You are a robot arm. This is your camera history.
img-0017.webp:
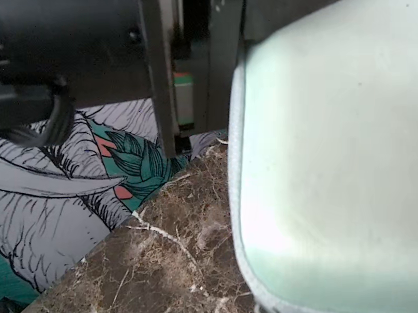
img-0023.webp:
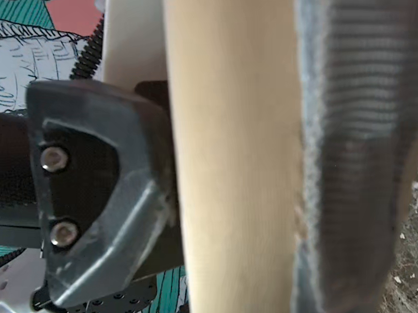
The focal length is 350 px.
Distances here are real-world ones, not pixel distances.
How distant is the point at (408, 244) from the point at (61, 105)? 242 millimetres
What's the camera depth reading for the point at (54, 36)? 584 millimetres
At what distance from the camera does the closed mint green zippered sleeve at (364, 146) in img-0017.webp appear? 90 millimetres
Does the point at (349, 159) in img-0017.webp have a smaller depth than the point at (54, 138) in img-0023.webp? Yes
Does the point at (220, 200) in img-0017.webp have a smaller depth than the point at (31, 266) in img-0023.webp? No
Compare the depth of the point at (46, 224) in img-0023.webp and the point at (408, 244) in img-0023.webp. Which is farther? The point at (408, 244) in img-0023.webp
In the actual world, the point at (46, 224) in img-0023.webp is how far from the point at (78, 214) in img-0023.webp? 10 millimetres
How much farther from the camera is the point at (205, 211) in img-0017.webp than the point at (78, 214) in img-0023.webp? 332 millimetres
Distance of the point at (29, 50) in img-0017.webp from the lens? 102 millimetres
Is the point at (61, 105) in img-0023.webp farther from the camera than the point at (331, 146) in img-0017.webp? Yes
